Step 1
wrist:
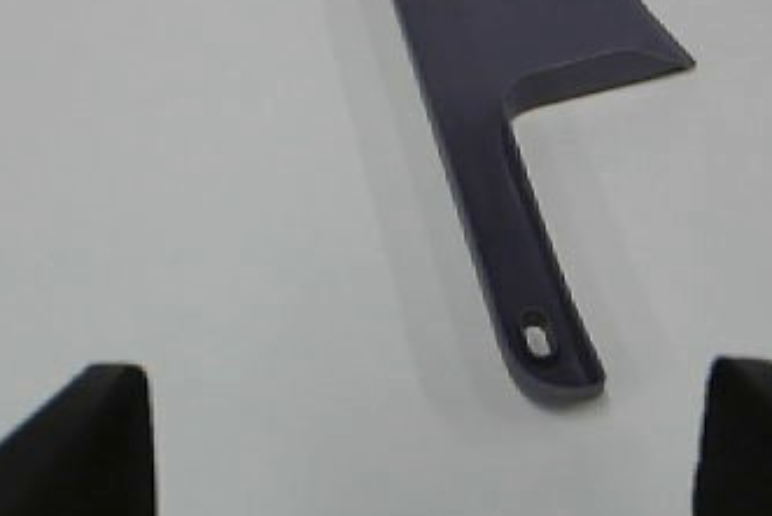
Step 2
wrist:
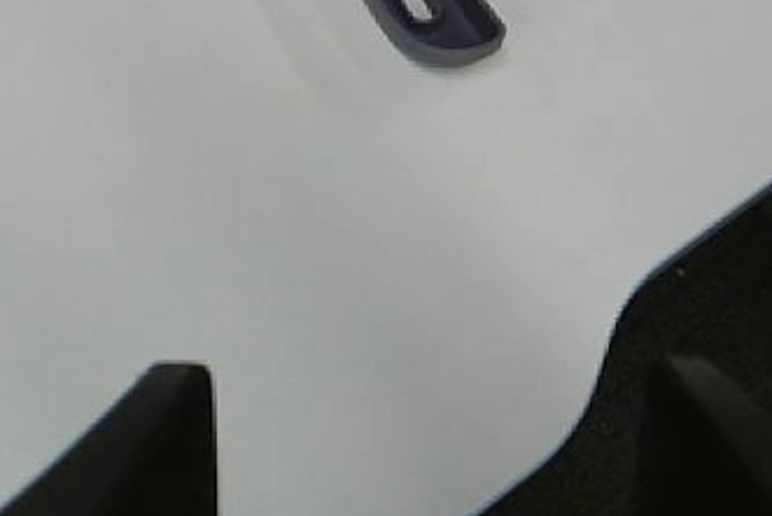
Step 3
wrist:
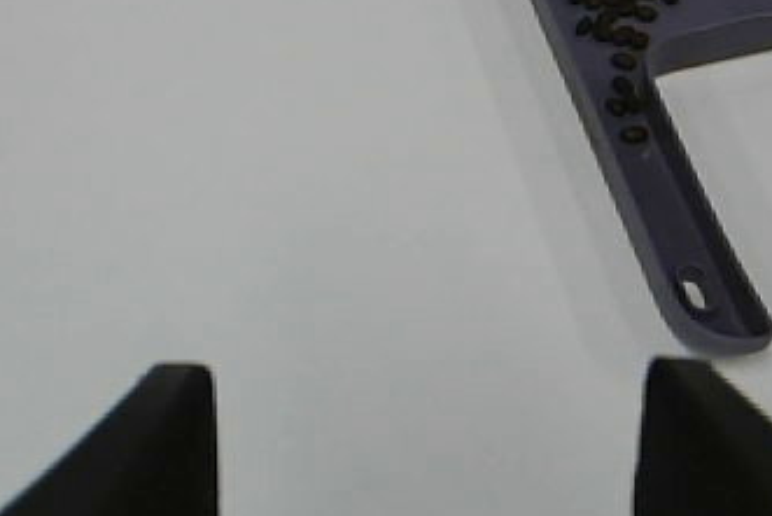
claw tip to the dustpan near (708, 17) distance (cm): 43
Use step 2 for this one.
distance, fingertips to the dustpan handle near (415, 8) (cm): 27
